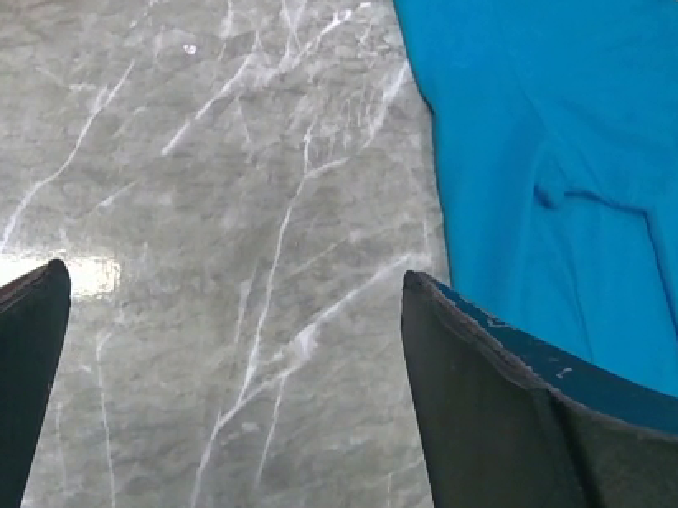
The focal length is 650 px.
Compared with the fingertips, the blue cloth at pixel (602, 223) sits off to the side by 22.7 centimeters to the right.
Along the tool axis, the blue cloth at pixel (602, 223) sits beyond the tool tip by 17.9 centimeters.
